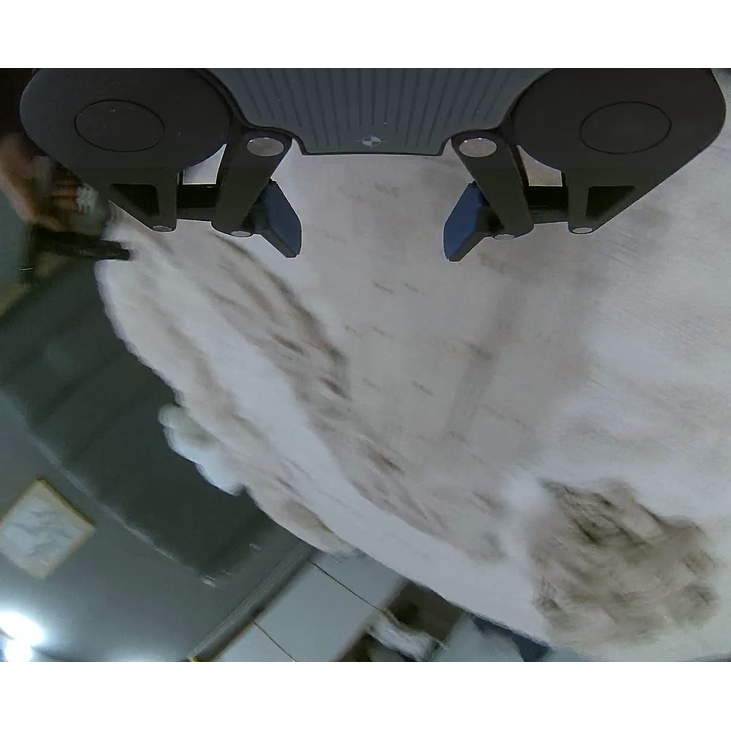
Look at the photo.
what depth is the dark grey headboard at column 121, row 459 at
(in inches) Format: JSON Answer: {"estimate_in": 40.9}
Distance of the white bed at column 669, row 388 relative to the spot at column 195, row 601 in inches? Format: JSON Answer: {"estimate_in": 81.0}
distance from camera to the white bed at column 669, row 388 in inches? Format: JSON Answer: {"estimate_in": 6.7}
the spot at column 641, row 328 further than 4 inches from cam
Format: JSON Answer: {"estimate": true}
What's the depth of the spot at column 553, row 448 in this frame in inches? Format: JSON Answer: {"estimate_in": 11.3}
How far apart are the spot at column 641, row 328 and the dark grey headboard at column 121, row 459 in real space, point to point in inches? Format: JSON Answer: {"estimate_in": 56.3}
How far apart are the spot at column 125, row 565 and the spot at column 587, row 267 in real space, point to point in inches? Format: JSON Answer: {"estimate_in": 71.4}
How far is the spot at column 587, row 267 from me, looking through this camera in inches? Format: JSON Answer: {"estimate_in": 6.7}
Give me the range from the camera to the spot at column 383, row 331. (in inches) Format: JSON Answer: {"estimate_in": 13.2}
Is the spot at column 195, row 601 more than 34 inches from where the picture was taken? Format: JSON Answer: {"estimate": true}
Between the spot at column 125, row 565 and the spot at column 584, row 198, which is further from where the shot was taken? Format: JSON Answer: {"estimate": "spot at column 125, row 565"}
